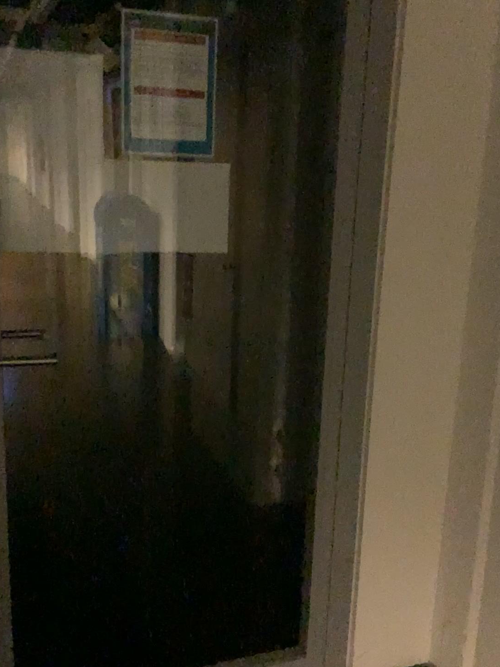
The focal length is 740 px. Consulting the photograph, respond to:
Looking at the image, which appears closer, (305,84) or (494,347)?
(494,347)

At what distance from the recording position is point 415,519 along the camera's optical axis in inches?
82.2

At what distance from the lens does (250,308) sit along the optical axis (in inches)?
124

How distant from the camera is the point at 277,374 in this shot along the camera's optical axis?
2974mm

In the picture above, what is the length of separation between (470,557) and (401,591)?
0.80 ft

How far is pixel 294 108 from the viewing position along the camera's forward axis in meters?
2.75

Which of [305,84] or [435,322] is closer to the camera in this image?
[435,322]

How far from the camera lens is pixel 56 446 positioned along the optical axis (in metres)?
3.69

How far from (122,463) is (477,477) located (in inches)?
76.8

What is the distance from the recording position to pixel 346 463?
1.96m

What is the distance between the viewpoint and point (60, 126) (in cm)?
156

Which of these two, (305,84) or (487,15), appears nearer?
(487,15)

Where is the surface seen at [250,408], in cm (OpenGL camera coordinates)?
(0, -33, -322)

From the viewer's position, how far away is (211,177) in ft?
5.55

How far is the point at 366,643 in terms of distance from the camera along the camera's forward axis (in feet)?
7.09

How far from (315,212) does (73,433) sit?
1.83m

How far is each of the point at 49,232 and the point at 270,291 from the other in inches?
56.4

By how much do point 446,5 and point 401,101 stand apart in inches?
9.6

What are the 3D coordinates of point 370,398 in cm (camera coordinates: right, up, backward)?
(32, -17, -193)

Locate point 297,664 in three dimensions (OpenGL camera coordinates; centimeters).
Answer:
(14, -93, -210)

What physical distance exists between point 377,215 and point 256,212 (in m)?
1.12
